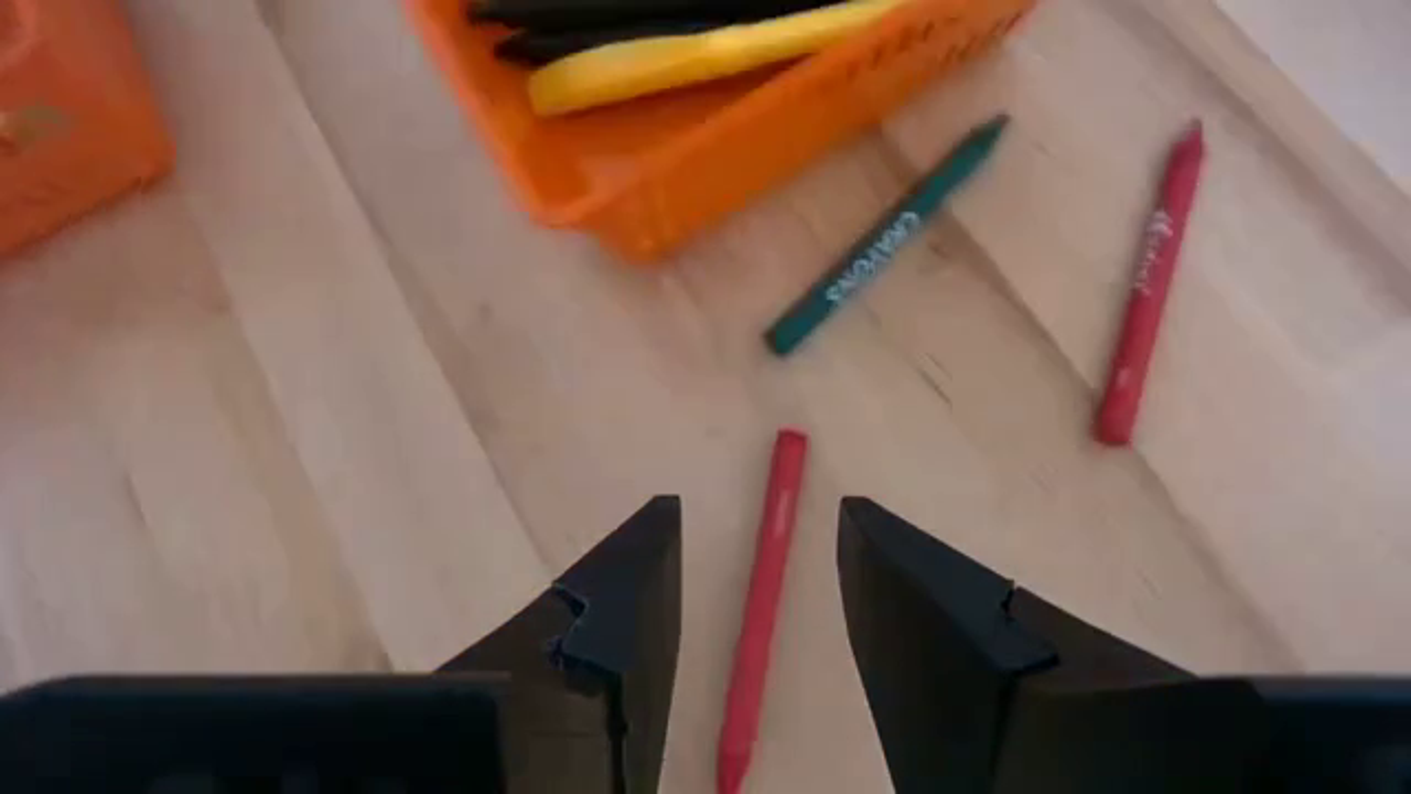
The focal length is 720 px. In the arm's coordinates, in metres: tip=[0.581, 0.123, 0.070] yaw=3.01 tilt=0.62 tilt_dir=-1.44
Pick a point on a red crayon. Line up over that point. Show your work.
Red crayon: pixel (759, 578)
Spot straight below the gripper: (792, 542)
Error right in the picture ~ -0.008 m
Error up in the picture ~ -0.008 m
Picture right, in the arm's axes = (cos(yaw), sin(yaw)) = (cos(3.01), sin(3.01)) = (-0.991, 0.131)
Picture up, in the arm's axes = (-sin(yaw), cos(yaw)) = (-0.131, -0.991)
Move = error right * picture right + error up * picture up = -0.008 * (-0.991, 0.131) + (-0.008) * (-0.131, -0.991) = (0.009, 0.007) m
Target = tip + move = (0.581, 0.123) + (0.009, 0.007) = (0.590, 0.130) m
Length of the move = sqrt(0.009**2 + 0.007**2) = 0.011 m
Already lined up (within 0.02 m)? 0.011 < 0.02, so yes
